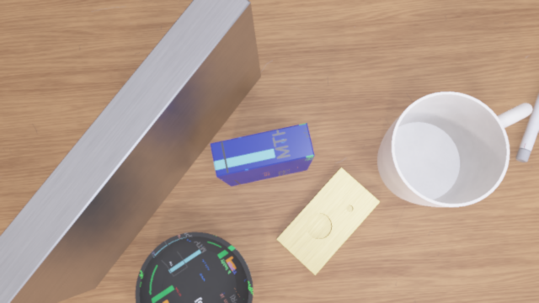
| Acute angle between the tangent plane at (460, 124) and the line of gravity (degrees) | 5 |
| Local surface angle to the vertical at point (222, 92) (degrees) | 0 |
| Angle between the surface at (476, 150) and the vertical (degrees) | 5 |
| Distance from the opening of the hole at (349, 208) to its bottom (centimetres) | 0.4 |
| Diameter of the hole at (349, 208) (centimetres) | 0.6 |
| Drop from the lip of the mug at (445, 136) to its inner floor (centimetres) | 7.3 |
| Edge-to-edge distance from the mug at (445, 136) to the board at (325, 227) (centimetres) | 1.3 |
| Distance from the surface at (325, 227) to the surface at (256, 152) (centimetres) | 11.8 |
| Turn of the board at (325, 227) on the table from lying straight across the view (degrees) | 47 |
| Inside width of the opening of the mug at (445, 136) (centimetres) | 7.9 |
